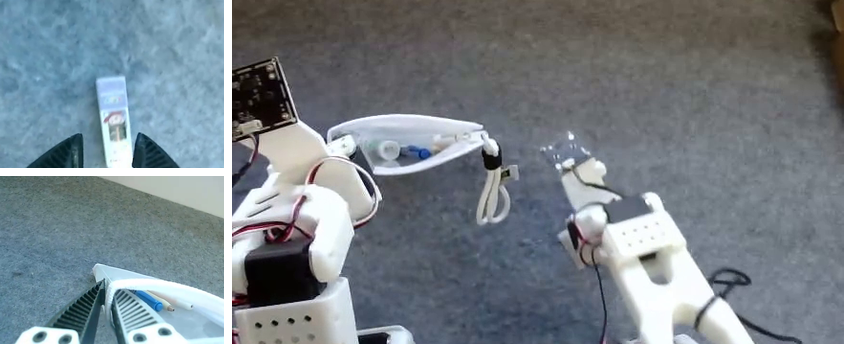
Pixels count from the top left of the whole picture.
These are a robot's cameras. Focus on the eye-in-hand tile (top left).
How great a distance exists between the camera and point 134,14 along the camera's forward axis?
0.509 ft

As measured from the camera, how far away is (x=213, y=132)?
0.567ft

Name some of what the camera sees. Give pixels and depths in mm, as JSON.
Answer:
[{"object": "small white rectangular eraser", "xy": [114, 120], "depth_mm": 155}]

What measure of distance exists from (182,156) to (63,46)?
120mm

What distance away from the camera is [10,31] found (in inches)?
5.85

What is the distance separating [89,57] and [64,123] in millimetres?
50

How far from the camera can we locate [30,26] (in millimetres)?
149

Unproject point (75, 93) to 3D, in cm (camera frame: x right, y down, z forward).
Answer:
(-2.6, 0.7, 15.9)

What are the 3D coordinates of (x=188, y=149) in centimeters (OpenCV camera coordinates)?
(5.8, 5.0, 17.3)

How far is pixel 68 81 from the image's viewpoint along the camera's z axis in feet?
0.515

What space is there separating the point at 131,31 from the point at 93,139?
0.267 ft

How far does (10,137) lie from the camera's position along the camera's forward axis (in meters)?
0.159

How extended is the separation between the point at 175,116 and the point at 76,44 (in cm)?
8.9

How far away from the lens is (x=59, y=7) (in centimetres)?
15.0

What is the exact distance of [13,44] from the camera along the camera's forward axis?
15.0 centimetres
